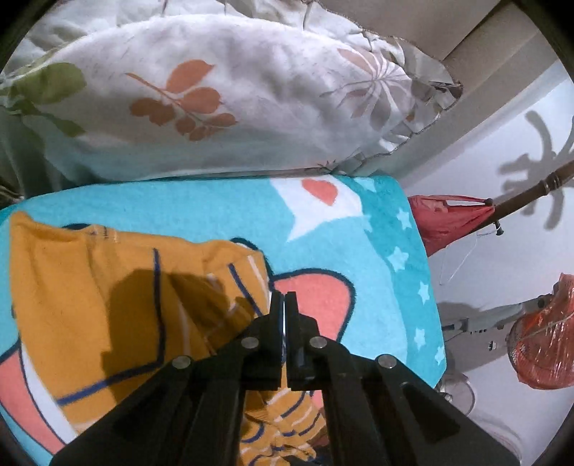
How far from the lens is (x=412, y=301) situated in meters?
0.343

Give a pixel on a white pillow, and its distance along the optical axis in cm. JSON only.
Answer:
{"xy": [215, 93], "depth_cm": 12.4}

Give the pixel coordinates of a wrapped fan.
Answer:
[541, 344]

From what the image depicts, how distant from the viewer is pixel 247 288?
18.6 centimetres

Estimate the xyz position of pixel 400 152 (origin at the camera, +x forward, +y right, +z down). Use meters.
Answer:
(0.333, 0.211, -0.156)

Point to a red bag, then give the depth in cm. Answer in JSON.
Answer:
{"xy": [445, 218], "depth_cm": 52.2}

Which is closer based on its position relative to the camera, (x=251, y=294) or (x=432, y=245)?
(x=251, y=294)

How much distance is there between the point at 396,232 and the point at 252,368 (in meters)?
0.394

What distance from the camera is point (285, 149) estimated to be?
8.66 inches

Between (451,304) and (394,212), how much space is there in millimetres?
677

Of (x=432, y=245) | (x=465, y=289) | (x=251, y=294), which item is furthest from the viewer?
(x=465, y=289)

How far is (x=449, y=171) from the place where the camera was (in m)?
0.695

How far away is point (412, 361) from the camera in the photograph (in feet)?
0.974

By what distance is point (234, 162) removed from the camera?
0.732 ft

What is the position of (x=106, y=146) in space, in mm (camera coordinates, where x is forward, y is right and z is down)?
(130, -151, -80)

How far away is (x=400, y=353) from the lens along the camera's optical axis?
0.287m

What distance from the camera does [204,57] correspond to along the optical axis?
0.098m

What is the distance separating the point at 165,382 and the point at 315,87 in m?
0.208

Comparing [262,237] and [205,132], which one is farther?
[262,237]

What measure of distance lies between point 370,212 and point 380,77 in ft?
0.791

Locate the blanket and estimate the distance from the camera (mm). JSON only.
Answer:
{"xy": [358, 222], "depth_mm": 327}
